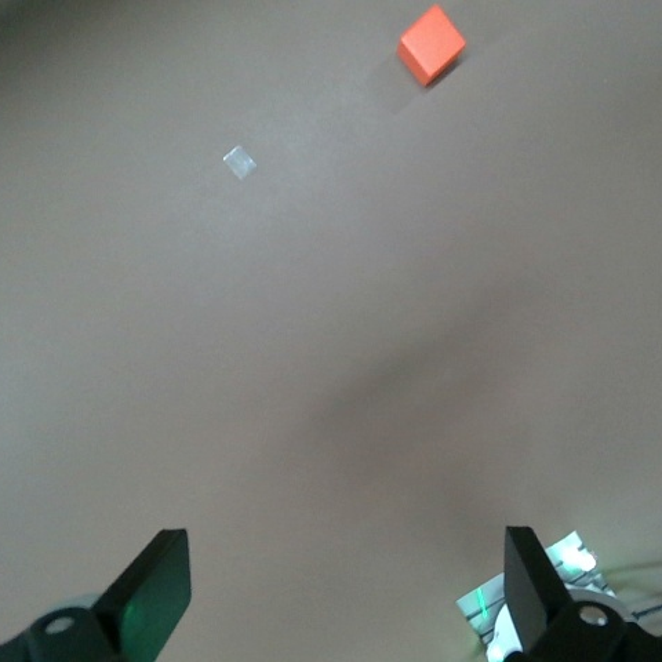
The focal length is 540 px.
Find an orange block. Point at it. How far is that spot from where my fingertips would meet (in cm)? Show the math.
Where the fingertips would meet: pixel (348, 539), depth ≈ 16.4 cm
Orange block: pixel (430, 44), depth ≈ 54.0 cm
Forward = object depth - fingertip depth = 54.0 - 16.4 = 37.6 cm
Right of the fingertips ≈ 6.0 cm
Down from the fingertips ≈ -36.0 cm
Total distance = √(forward² + right² + down²) = √(37.6² + 6.0² + (-36.0)²) = 52.4 cm
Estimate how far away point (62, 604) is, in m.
0.709
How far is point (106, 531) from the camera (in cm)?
68.9
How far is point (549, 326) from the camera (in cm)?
66.5
